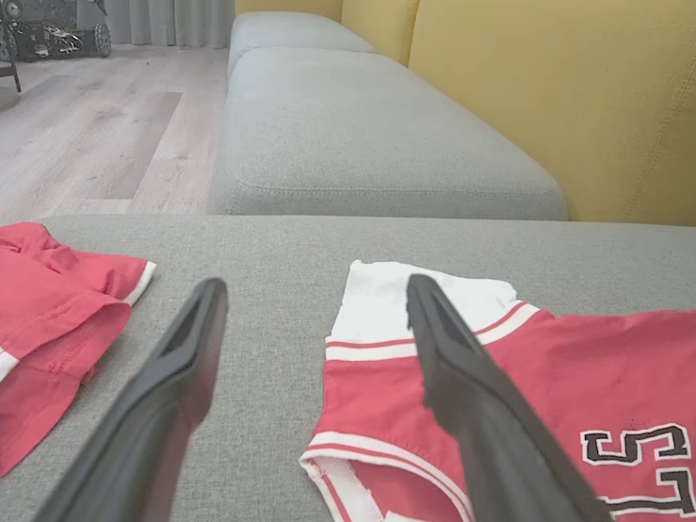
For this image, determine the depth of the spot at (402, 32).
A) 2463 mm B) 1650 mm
B
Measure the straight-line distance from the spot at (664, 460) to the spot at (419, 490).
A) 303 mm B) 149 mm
B
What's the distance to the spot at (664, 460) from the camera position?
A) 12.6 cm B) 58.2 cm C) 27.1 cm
C
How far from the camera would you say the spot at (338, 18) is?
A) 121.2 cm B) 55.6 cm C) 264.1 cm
C
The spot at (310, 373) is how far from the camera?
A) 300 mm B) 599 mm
A
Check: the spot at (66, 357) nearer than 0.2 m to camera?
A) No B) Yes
A
